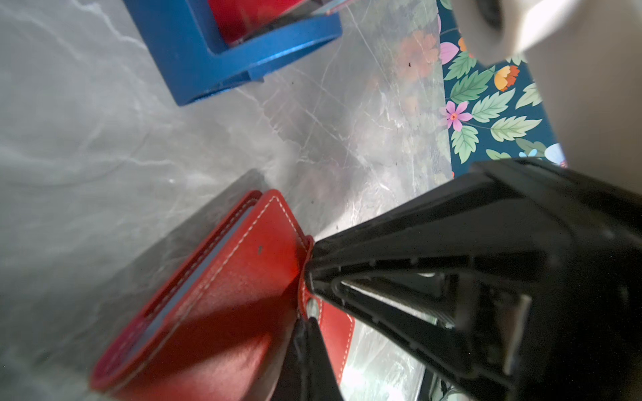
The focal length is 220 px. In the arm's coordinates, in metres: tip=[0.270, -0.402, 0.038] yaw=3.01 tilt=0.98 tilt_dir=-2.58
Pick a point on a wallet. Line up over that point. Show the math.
Wallet: at (201, 346)
Where the gripper would land: (276, 313)
Error right in the image ≈ -0.043 m
Error up in the image ≈ 0.006 m, after correcting for the viewing angle (in raw pixels, the point is below the landing spot)
Image right, in the arm's axes = (cos(yaw), sin(yaw)) = (cos(3.01), sin(3.01)) = (-0.991, 0.131)
Image up, in the arm's axes = (-sin(yaw), cos(yaw)) = (-0.131, -0.991)
Move = error right × image right + error up × image up = -0.043 × (-0.991, 0.131) + 0.006 × (-0.131, -0.991) = (0.042, -0.012) m
Goal = tip + move = (0.270, -0.402) + (0.042, -0.012) = (0.312, -0.414) m
Distance to move = √(0.042² + (-0.012)²) = 0.044 m
Lined up already (within 0.02 m)? 0.044 ≥ 0.02, so no
